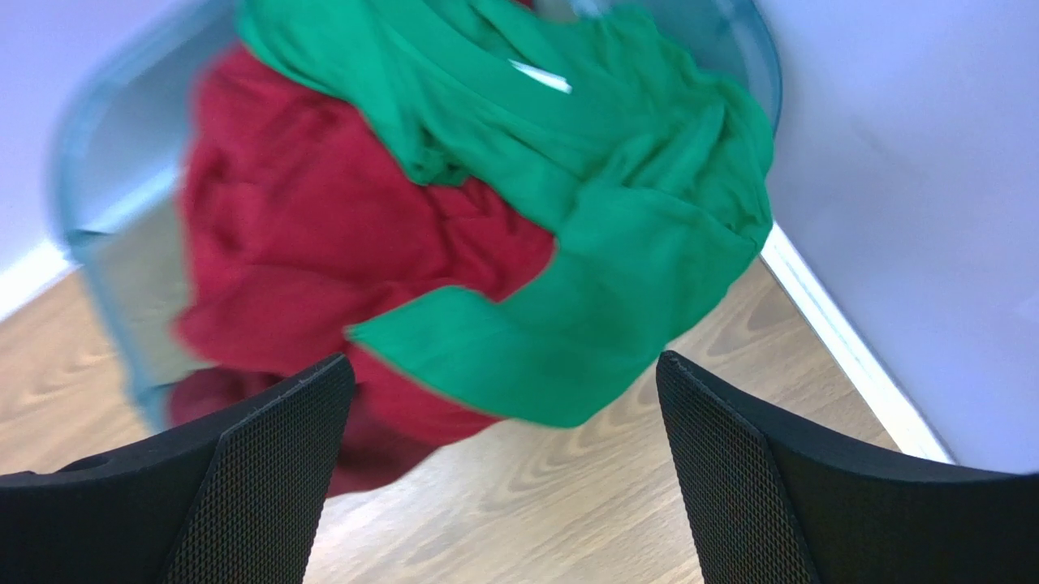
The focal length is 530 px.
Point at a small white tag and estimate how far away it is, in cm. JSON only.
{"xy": [541, 77], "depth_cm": 26.4}
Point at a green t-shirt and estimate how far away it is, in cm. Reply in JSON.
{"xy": [586, 231], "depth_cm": 21.9}
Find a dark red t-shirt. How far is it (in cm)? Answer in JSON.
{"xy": [304, 243], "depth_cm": 24.7}
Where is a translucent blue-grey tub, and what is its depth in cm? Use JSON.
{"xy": [75, 171], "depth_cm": 29.0}
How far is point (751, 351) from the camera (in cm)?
31.0
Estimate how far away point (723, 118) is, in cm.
24.1
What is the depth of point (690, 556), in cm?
30.4
